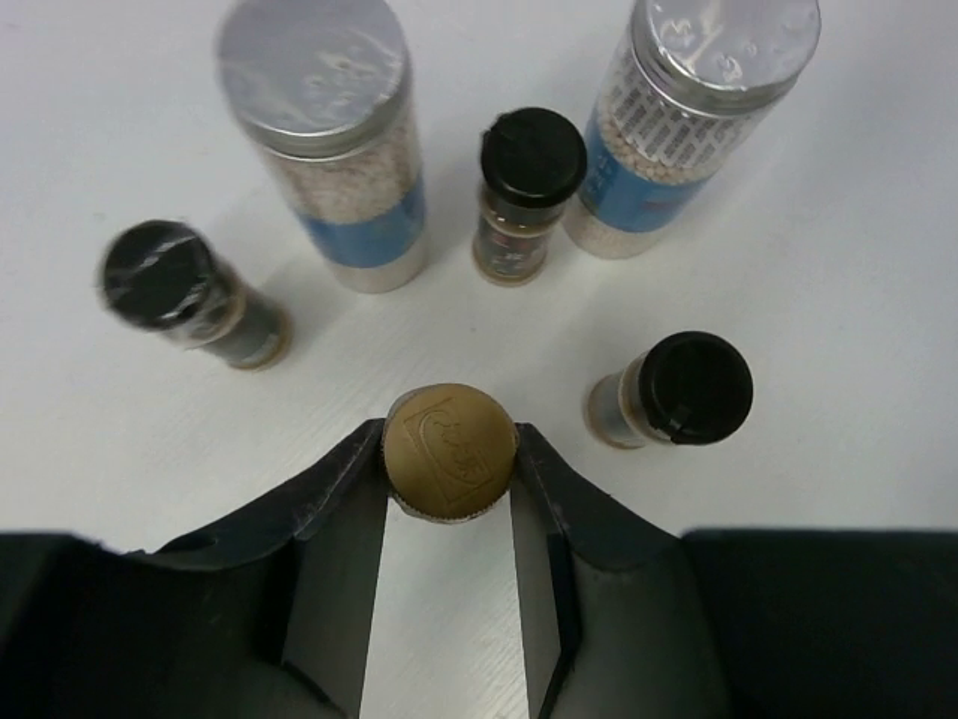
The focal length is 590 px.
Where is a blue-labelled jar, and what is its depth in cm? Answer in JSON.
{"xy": [699, 68], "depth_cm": 17.4}
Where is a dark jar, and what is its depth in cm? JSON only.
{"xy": [533, 150], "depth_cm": 21.4}
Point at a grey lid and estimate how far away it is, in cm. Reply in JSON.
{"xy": [310, 68], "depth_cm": 16.7}
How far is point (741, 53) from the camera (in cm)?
17.5
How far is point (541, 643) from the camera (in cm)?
8.5
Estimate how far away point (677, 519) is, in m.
0.296
